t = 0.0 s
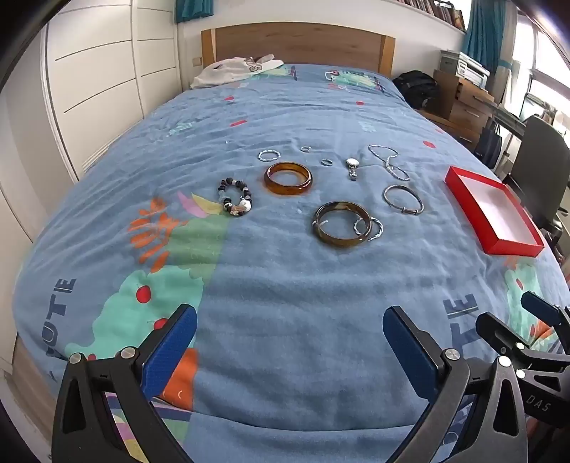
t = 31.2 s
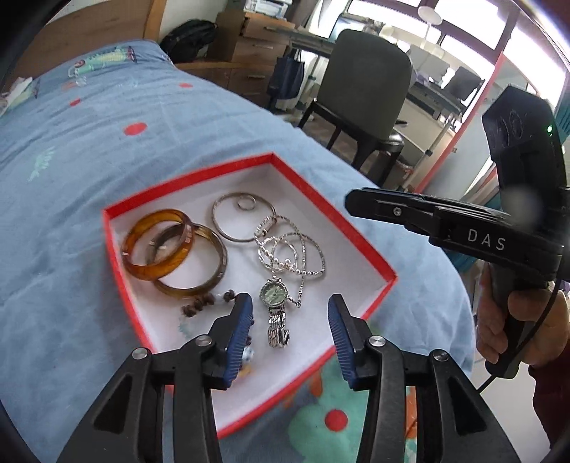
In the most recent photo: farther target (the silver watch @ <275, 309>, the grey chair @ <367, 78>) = the grey chair
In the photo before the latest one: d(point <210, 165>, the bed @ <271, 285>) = 259 millimetres
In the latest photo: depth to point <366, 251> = 210 millimetres
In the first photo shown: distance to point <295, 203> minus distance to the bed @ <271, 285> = 81 millimetres
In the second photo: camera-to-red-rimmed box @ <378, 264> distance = 204 millimetres
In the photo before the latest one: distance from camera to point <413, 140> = 517 millimetres
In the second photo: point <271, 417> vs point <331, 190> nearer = point <271, 417>
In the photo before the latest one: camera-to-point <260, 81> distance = 1006 millimetres
